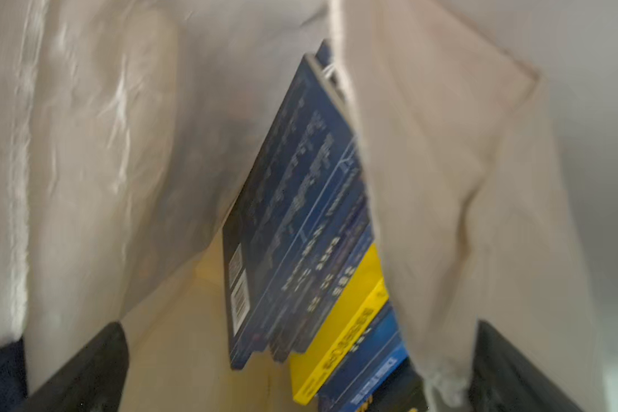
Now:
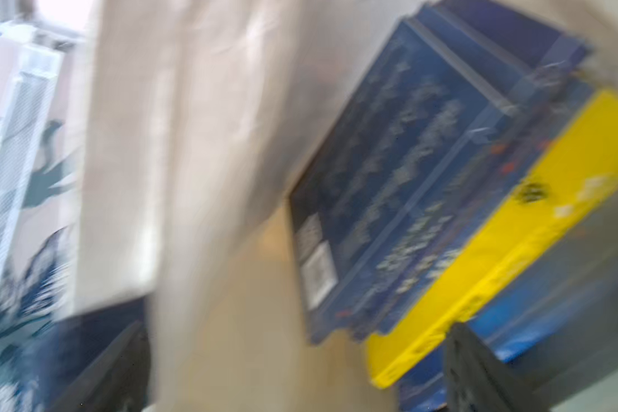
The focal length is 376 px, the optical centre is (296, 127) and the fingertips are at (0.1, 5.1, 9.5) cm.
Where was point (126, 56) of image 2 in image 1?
out of view
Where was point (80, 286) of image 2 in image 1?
out of view
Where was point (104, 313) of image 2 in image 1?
out of view
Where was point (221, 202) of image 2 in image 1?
[96, 250]
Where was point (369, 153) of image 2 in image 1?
[278, 183]
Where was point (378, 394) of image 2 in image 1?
[301, 411]
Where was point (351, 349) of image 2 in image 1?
[276, 370]
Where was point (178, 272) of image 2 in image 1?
[52, 318]
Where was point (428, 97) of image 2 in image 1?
[315, 131]
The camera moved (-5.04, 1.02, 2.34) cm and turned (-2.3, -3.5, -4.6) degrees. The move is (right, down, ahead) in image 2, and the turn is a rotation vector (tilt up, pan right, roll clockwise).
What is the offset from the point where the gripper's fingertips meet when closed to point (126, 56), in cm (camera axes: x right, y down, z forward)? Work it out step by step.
Match in image 1: out of view, so can't triangulate
Depth ≈ 10.7 cm
Right of the camera = (x − centre x) × depth ÷ focal length = (126 − 296) × 10.7 ÷ 376 = -4.8 cm
Down from the camera = (y − centre y) × depth ÷ focal length = (56 − 127) × 10.7 ÷ 376 = -2.0 cm
From the fingertips = (right, down, depth) − fingertips = (-4.8, -2.0, 10.7) − (0.1, 5.1, 9.5) = (-4.9, -7.1, 1.2) cm
Is that point where the fingertips would close? no
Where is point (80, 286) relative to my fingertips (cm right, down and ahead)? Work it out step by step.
Match in image 1: out of view, so can't triangulate
Depth ≈ 10.9 cm
Right of the camera ≈ -6.3 cm
Down from the camera ≈ 4.3 cm
From the fingertips = (right, down, depth) − fingertips = (-6.3, 4.3, 10.9) − (0.1, 5.1, 9.5) = (-6.4, -0.8, 1.4) cm
Is that point where the fingertips would close? no
